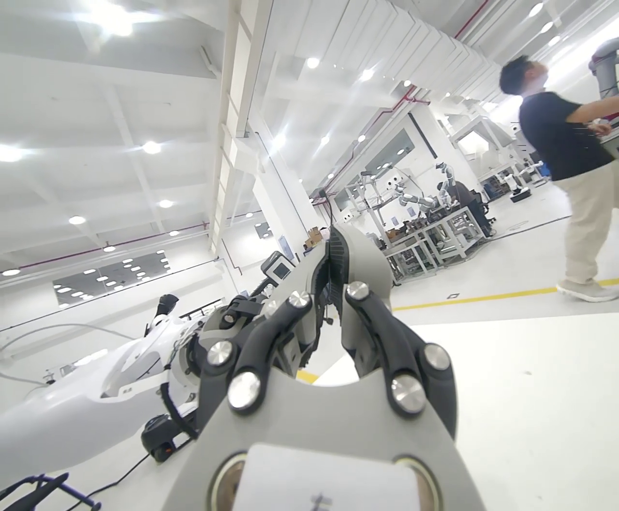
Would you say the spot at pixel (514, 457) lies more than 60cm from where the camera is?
nope

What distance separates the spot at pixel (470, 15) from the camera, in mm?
approx. 3801mm

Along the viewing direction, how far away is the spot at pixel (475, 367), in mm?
approx. 421mm

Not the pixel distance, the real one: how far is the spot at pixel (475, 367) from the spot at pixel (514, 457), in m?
approx. 0.179m

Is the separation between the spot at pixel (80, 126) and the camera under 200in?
yep

